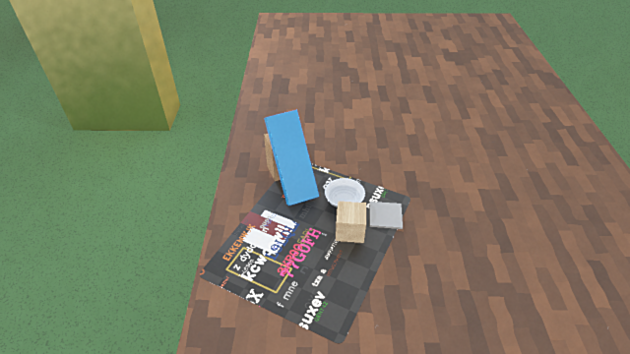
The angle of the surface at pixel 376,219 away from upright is 90 degrees.
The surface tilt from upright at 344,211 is 90 degrees.
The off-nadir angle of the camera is 46 degrees.
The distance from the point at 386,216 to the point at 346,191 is 102 mm.
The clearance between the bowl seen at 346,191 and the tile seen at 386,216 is 21 mm.
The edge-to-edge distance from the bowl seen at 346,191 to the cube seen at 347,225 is 9 mm.
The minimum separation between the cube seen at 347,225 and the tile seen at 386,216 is 11 mm.
